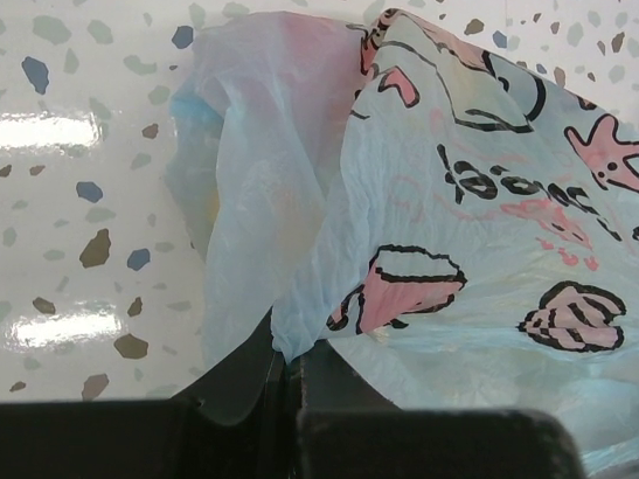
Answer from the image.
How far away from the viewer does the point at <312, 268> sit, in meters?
approximately 0.113 m

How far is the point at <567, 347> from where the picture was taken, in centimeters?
approximately 15.6 cm

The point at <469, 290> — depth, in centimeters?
approximately 14.4 cm

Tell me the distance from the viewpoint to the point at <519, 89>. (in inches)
approximately 11.0 in

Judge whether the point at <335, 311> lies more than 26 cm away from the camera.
no

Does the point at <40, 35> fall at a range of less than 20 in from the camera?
yes

